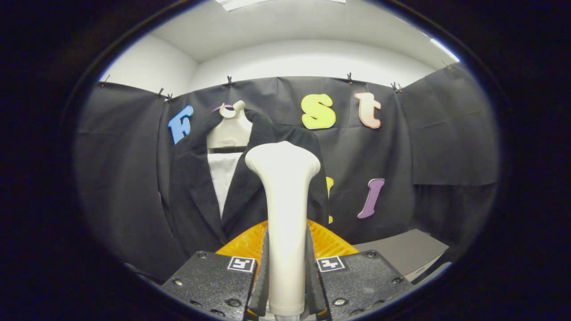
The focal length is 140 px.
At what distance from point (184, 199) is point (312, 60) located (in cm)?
122.5

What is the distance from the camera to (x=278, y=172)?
140 millimetres

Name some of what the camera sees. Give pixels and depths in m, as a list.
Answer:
- jacket (191, 196): 0.254 m
- steamer (284, 214): 0.116 m

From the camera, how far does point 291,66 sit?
2.664 ft

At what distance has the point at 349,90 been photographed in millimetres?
785

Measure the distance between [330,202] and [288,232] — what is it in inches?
27.57

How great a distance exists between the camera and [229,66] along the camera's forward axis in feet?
2.739

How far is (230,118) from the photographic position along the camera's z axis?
1.053 ft

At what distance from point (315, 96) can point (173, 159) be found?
0.822 metres

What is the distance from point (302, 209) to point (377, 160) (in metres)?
0.806

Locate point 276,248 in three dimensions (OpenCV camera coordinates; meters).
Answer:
(-0.010, 0.076, 0.093)

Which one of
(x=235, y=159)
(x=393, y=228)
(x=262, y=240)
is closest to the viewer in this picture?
(x=262, y=240)

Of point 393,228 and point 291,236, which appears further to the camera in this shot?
point 393,228

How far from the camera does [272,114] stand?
2.568ft

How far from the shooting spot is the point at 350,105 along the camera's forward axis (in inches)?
30.33

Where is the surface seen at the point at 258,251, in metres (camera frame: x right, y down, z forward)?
(-0.022, 0.072, 0.081)

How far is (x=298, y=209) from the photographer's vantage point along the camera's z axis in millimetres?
122

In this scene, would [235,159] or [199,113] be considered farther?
[199,113]
